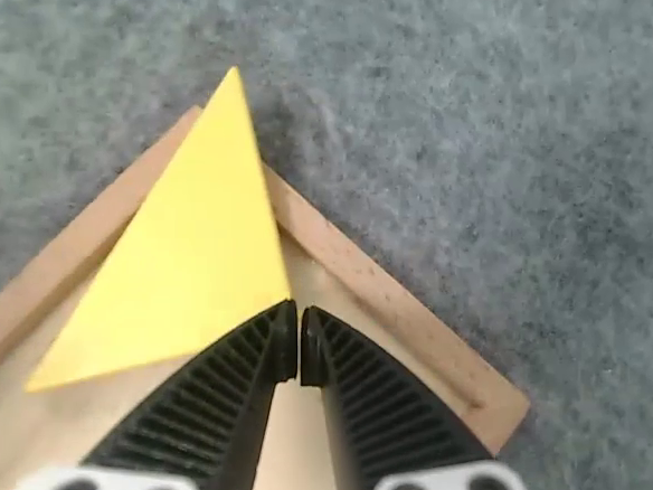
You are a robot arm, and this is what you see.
Distance of the yellow triangle at pixel column 181, row 265 from the lens?
(a) 38.2 cm
(b) 12.7 cm
(c) 22.0 cm

(b) 12.7 cm

Find the distance between the point at column 242, row 307 and the camera.
(a) 18.0 cm
(b) 8.9 cm
(c) 12.7 cm

(c) 12.7 cm

How big is the depth gap between the point at column 607, row 115 and the point at column 128, row 358?
(a) 2.3 cm
(b) 5.3 cm
(c) 8.1 cm
(d) 3.5 cm

(d) 3.5 cm

How far is the yellow triangle at pixel column 181, row 265 away from the point at column 461, row 279?
(a) 11.7 cm
(b) 7.9 cm

(b) 7.9 cm

What's the depth of the point at column 461, row 279 in this frame?
(a) 8.8 cm
(b) 15.0 cm

(b) 15.0 cm

Compute the depth of the point at column 523, row 461 in camera coordinates.
(a) 14.4 cm
(b) 8.8 cm

(a) 14.4 cm

does the point at column 147, row 90 sit further than 10 cm away from the lens
(a) No
(b) Yes

(b) Yes

Is it more than 8 cm from the camera to the point at column 314, row 97?
(a) No
(b) Yes

(b) Yes

